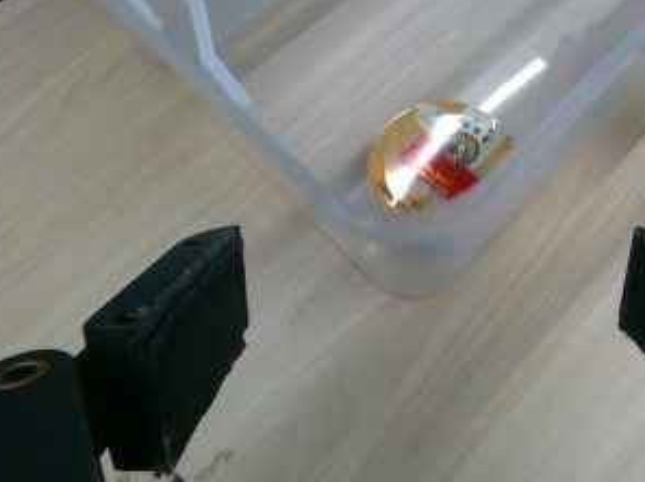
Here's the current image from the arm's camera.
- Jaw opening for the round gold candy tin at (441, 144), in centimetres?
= 6.6
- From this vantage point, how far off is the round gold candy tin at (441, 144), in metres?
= 0.219
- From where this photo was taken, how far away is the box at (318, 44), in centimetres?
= 28.4
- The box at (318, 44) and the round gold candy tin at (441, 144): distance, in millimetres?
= 117
